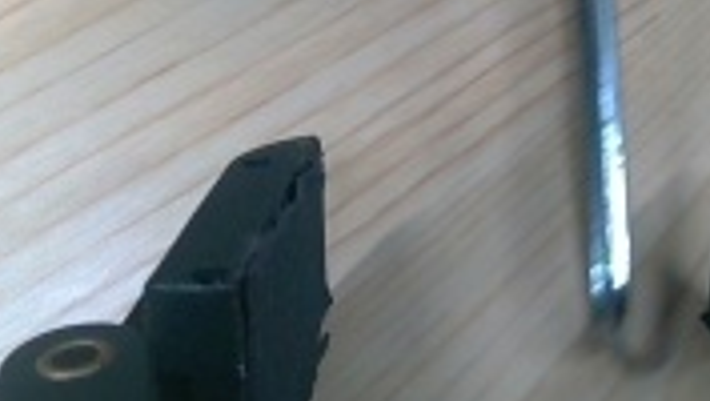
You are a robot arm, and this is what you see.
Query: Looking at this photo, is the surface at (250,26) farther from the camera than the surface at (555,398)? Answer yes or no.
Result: Yes
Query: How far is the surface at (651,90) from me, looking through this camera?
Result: Approximately 4.7 inches.
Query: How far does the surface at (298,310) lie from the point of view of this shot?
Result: Somewhere near 3.3 inches.
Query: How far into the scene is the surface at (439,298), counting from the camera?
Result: That's 4.3 inches.
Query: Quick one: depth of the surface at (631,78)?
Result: It's 4.8 inches away.
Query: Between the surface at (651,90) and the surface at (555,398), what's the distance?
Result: ~1.9 inches
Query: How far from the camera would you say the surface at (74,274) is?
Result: It's 4.6 inches away.
